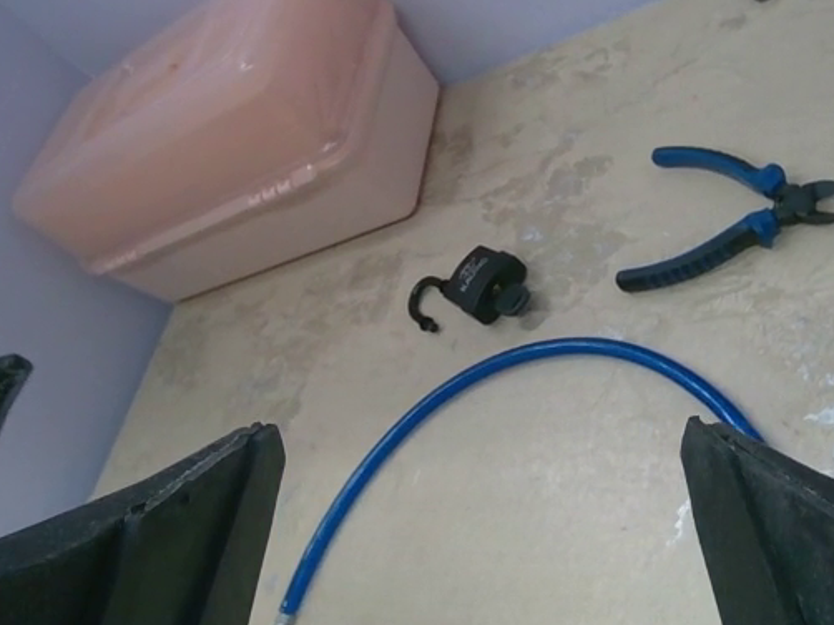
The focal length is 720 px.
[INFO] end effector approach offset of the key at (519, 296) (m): 0.31
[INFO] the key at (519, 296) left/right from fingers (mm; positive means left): -26
